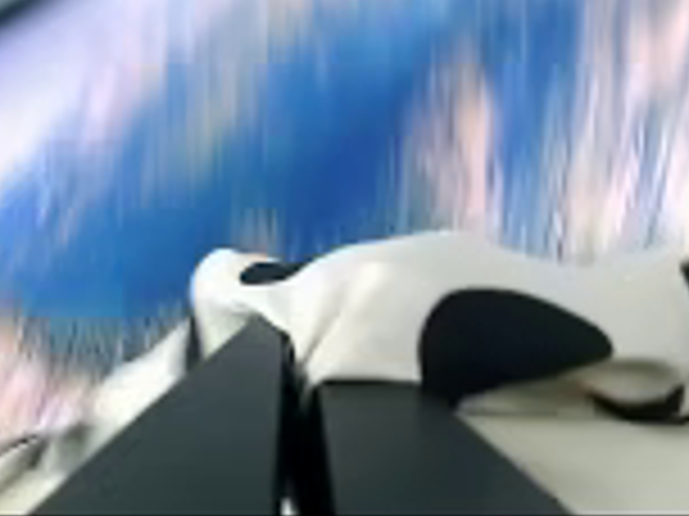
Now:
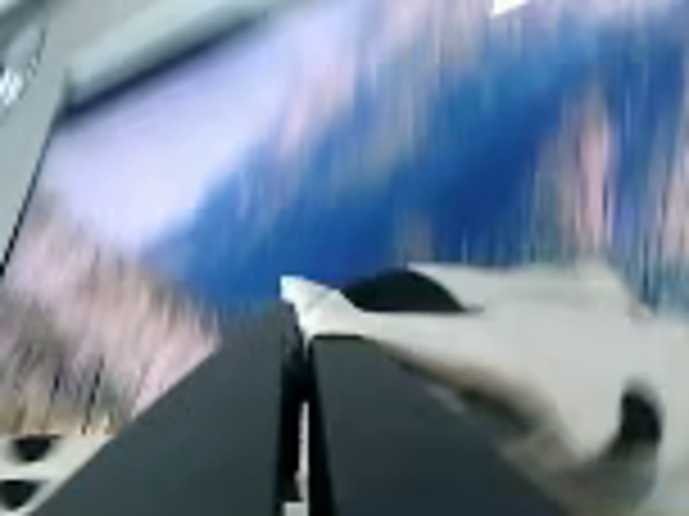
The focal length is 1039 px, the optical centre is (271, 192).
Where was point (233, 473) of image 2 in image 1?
on the gripper
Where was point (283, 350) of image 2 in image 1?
on the gripper
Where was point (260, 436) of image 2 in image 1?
on the gripper
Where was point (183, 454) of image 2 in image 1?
on the gripper
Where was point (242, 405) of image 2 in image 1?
on the gripper
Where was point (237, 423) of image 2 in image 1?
on the gripper
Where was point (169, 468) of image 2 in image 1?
on the gripper
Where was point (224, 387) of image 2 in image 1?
on the gripper
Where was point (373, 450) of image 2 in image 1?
on the gripper
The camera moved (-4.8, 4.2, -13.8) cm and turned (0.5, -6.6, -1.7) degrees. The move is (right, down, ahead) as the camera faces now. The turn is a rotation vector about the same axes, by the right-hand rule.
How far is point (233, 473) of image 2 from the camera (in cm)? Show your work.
Match in image 1: it moves with the camera, so can't triangulate
Estimated depth ≈ 13.7 cm
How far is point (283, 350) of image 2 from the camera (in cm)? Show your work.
Match in image 1: it moves with the camera, so can't triangulate
Estimated depth ≈ 18.0 cm
